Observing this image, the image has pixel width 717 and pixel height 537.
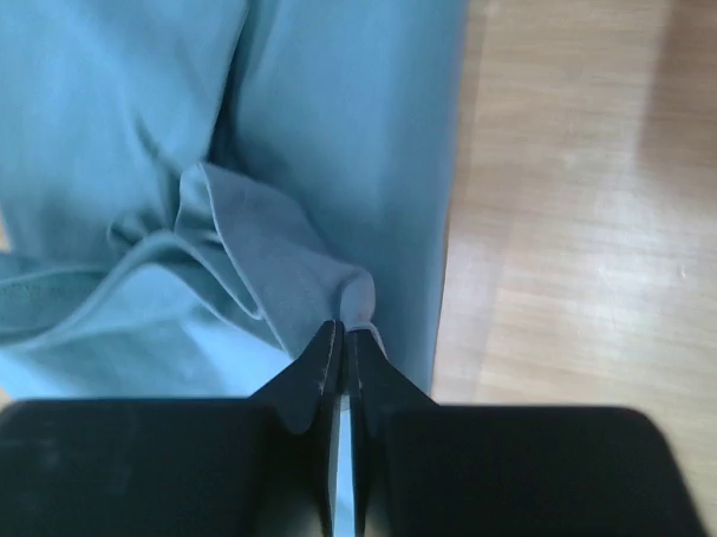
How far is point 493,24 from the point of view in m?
0.159

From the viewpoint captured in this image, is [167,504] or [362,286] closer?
[167,504]

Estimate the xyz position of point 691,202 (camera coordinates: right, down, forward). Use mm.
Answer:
(118, -23, 163)

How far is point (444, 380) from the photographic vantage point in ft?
0.736

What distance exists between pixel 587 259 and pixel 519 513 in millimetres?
173

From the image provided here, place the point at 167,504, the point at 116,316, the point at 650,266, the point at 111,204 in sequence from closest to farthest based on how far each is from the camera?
the point at 167,504 → the point at 650,266 → the point at 116,316 → the point at 111,204

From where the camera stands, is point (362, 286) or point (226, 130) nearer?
point (362, 286)

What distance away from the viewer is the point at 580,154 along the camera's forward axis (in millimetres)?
168

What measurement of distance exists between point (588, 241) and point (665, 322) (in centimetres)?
4.6

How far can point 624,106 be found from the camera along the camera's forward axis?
0.518 feet

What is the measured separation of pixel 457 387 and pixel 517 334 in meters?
0.042

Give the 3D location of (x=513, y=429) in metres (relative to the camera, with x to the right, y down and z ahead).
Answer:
(0.011, 0.011, 0.033)

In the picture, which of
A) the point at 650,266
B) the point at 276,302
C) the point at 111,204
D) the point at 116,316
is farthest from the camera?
the point at 111,204

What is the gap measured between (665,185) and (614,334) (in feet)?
0.206

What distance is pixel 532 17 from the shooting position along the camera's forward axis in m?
0.155

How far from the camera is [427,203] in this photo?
7.22 inches

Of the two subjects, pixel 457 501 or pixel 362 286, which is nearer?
pixel 457 501

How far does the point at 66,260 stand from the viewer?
246mm

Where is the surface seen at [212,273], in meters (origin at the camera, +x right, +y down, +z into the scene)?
(-0.051, 0.002, 0.161)

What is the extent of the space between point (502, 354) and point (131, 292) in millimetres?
162

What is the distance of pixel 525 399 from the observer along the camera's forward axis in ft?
0.707

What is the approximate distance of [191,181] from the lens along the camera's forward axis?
0.549 feet

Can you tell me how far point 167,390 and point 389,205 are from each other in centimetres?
13.9
